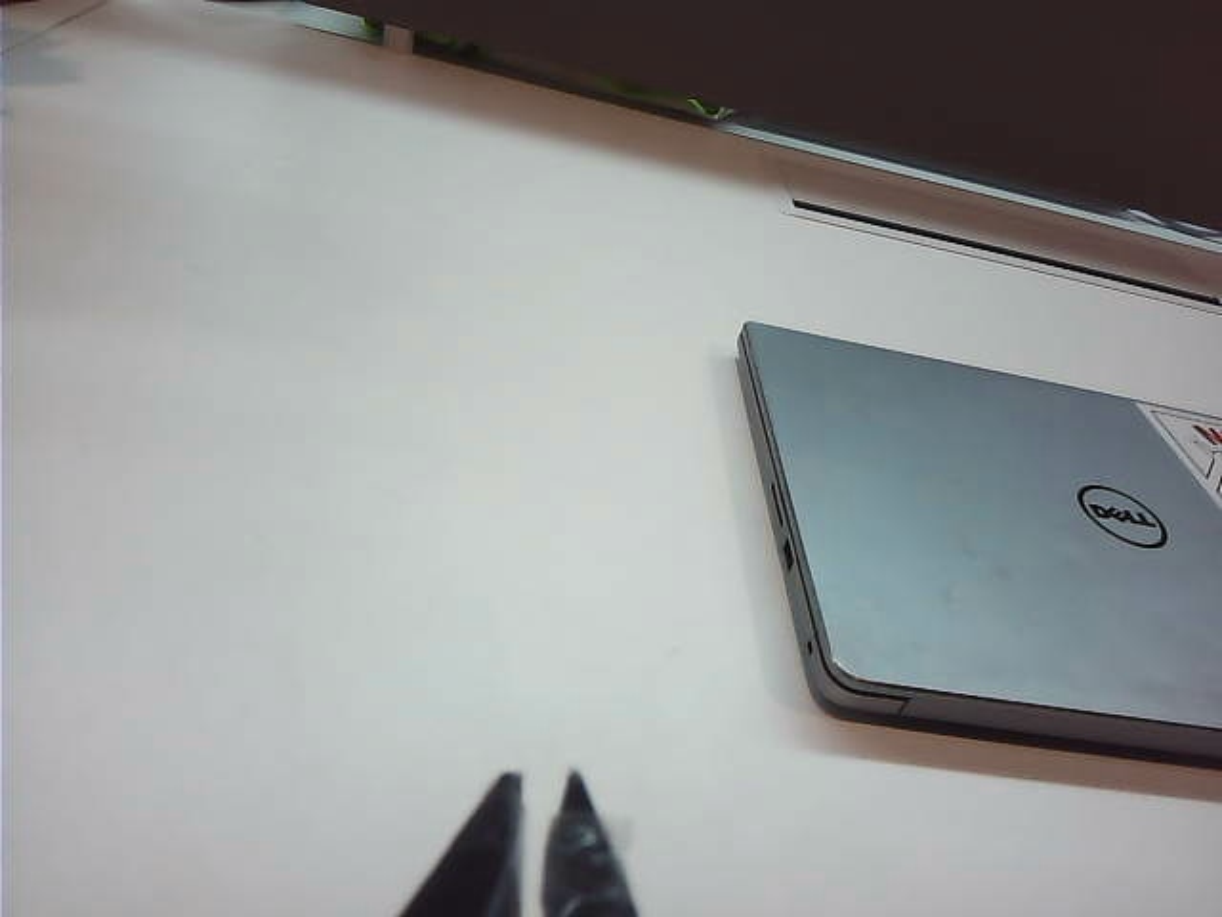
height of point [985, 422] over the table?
1.9 cm

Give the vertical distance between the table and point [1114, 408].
1.9 cm

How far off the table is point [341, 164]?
0.0 cm

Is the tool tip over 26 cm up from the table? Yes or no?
No

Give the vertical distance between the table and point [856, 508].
2.0 cm

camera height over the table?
22.4 cm

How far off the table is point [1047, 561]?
2.0 cm

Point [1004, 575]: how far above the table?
2.0 cm

